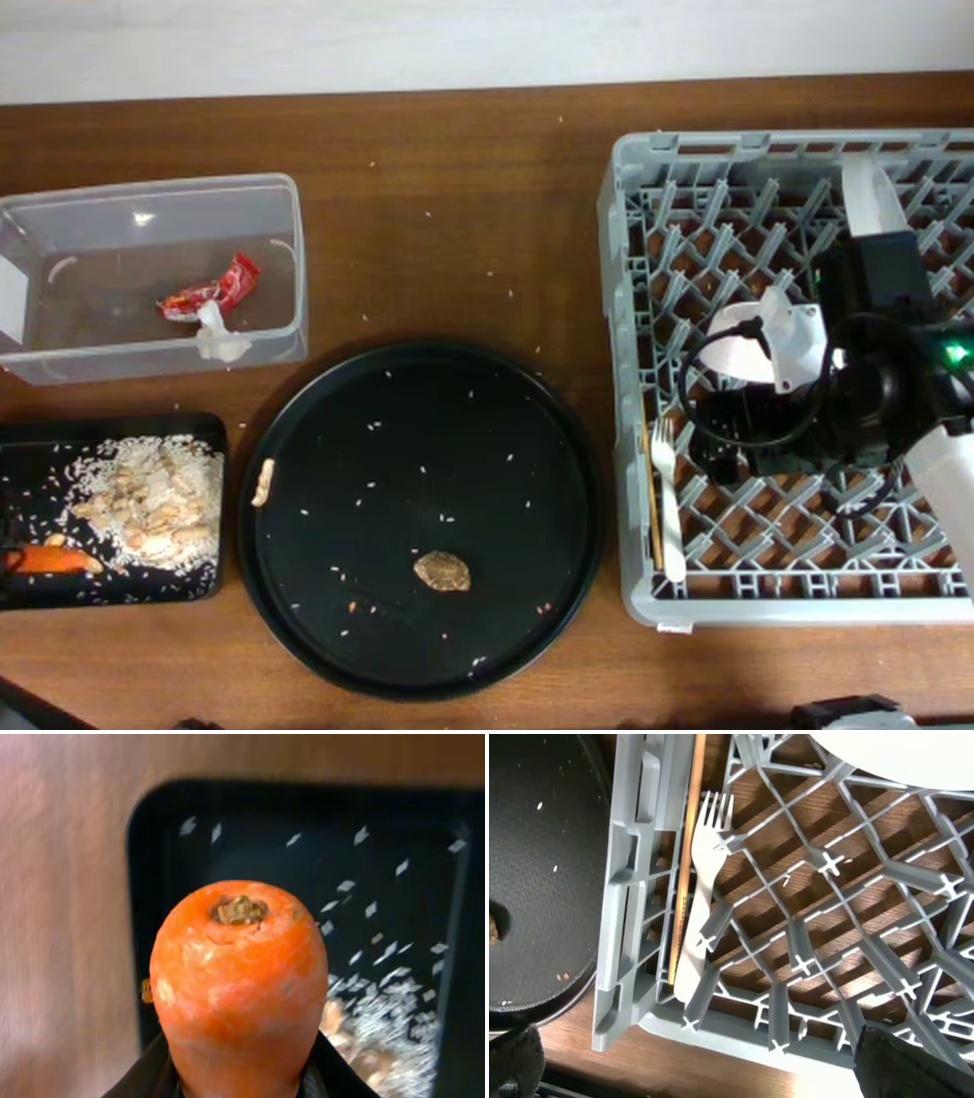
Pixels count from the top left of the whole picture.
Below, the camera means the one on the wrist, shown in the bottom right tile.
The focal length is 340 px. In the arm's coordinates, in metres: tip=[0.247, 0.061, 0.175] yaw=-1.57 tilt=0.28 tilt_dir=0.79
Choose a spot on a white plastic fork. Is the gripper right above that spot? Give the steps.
White plastic fork: at (708, 879)
Where the gripper would land: (746, 910)
Gap right in the picture ≈ -0.026 m
Gap up in the picture ≈ 0.028 m
Picture right, in the arm's axes = (cos(yaw), sin(yaw)) = (cos(-1.57), sin(-1.57)) = (0.001, -1.000)
Picture up, in the arm's axes = (-sin(yaw), cos(yaw)) = (1.000, 0.001)
Move = gap right × picture right + gap up × picture up = -0.026 × (0.001, -1.000) + 0.028 × (1.000, 0.001) = (0.028, 0.026) m
Target = tip + move = (0.247, 0.061) + (0.028, 0.026) = (0.275, 0.087) m
Distance to move = √(0.028² + 0.026²) = 0.038 m
Lined up (within 0.02 m)? 0.038 ≥ 0.02, so no
